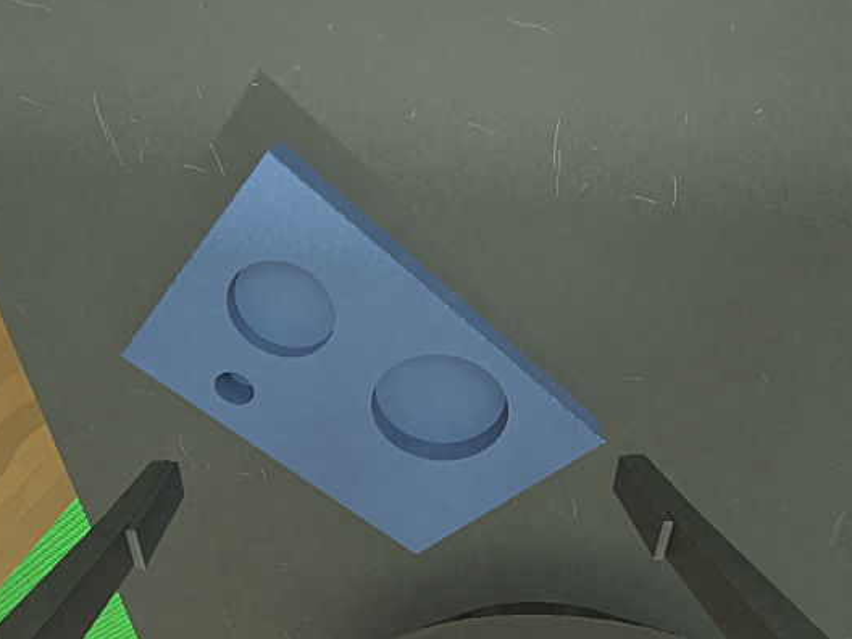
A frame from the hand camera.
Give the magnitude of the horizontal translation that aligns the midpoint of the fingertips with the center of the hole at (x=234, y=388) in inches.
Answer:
approximately 3.3 inches
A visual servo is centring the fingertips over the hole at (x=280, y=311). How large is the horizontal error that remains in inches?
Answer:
approximately 2.0 inches
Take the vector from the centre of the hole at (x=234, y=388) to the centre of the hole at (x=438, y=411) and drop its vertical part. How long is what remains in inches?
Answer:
approximately 3.3 inches
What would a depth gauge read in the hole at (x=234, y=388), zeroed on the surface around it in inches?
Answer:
approximately 0.5 inches
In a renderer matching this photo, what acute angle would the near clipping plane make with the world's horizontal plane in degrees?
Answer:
approximately 30 degrees
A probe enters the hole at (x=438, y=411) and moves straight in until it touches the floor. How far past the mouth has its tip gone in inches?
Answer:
approximately 0.4 inches
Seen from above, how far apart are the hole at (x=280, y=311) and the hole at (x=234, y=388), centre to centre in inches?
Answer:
approximately 1.8 inches
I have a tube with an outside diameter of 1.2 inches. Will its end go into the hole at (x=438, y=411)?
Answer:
yes
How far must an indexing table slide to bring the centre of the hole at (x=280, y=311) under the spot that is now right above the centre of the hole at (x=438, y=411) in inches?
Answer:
approximately 2.8 inches
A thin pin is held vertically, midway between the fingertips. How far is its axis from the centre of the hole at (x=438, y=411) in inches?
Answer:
approximately 1.5 inches
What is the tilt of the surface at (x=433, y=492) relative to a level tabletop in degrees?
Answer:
approximately 0 degrees
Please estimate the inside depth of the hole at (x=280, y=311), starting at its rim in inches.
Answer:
approximately 0.3 inches
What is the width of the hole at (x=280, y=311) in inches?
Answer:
approximately 1.6 inches
